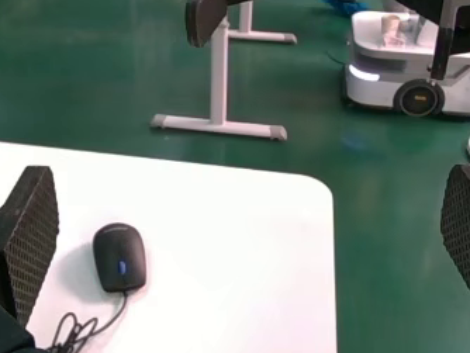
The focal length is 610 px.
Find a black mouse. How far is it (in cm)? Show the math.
Pixel: (120, 263)
Opposite edges: (115, 224), (124, 291)
Apparent span = √((124 - 115)² + (291 - 224)²) = 68 px
Actual span ≈ 7.6 cm
Distance from the camera = focal length × actual span / apparent span = 610 × 7.6 / 68 = 68.2 cm
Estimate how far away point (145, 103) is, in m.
2.45
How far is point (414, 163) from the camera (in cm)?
214.5
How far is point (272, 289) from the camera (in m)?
0.71
